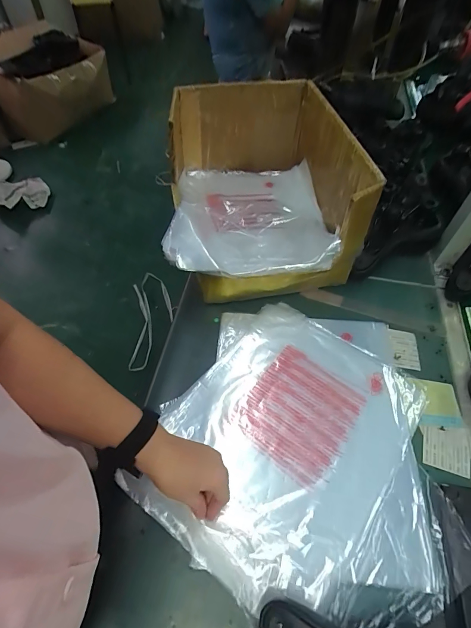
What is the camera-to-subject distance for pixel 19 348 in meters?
0.345

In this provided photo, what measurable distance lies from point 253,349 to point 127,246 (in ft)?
4.095

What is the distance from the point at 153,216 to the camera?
5.651ft

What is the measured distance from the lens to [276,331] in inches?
24.31

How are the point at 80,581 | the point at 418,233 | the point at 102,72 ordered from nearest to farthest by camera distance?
the point at 80,581
the point at 418,233
the point at 102,72

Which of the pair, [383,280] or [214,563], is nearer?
[214,563]

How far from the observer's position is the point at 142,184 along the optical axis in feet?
6.139

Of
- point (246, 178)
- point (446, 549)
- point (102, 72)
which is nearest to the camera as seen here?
point (446, 549)

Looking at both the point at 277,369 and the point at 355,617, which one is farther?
the point at 277,369

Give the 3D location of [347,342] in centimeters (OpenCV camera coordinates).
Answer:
(20.1, 5.1, 60.2)

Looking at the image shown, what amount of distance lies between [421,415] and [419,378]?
2.59 inches

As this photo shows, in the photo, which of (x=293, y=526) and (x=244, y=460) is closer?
(x=293, y=526)

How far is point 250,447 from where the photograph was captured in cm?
49.8

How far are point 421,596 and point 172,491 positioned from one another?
0.320m

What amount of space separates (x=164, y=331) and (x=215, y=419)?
916 mm

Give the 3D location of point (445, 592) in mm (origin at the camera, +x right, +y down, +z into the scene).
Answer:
(251, 333, 397)

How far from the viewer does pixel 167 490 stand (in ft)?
1.274

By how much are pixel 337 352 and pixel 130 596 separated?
45.1 centimetres

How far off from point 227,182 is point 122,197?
1225 millimetres

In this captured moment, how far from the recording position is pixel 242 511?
446 millimetres

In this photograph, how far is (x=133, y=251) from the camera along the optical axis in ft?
5.311

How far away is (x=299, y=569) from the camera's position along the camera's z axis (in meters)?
0.407

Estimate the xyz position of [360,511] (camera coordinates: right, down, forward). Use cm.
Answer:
(16.7, 26.3, 44.6)
